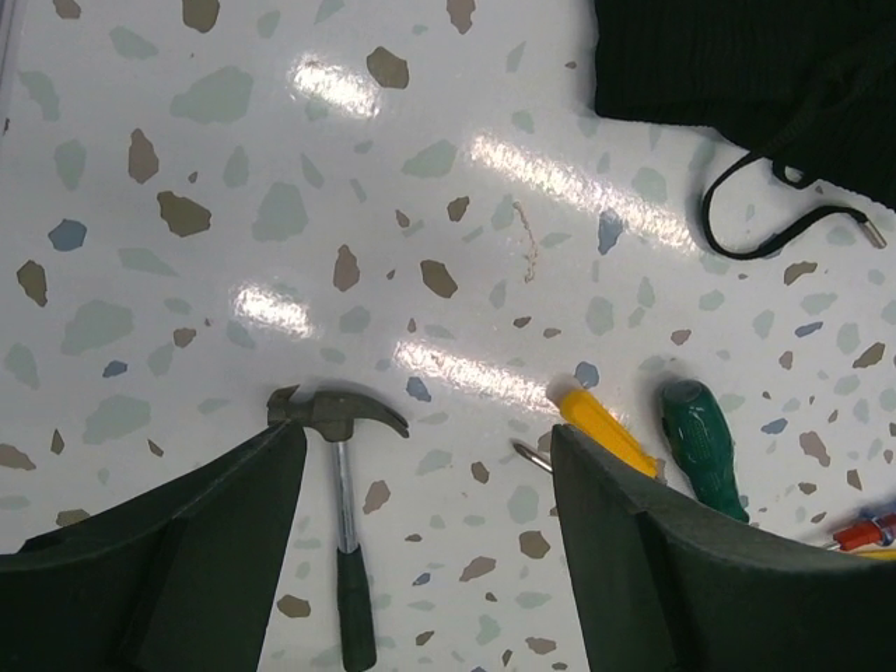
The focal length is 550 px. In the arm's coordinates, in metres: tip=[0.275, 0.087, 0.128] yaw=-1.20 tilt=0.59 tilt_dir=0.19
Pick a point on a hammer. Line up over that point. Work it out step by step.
Hammer: pixel (331, 412)
Spot straight below the gripper: (407, 326)
Error right in the picture: about -0.037 m
Error up in the picture: about -0.036 m
Picture right, in the arm's axes = (cos(yaw), sin(yaw)) = (cos(-1.20), sin(-1.20)) = (0.362, -0.932)
Picture up, in the arm's axes = (-sin(yaw), cos(yaw)) = (0.932, 0.362)
Move = error right * picture right + error up * picture up = -0.037 * (0.362, -0.932) + (-0.036) * (0.932, 0.362) = (-0.047, 0.021) m
New position = tip + move = (0.275, 0.087) + (-0.047, 0.021) = (0.228, 0.108) m
Distance to move = sqrt((-0.047)^2 + 0.021^2) = 0.051 m
Lined up already (within 0.02 m)? 0.051 >= 0.02, so no
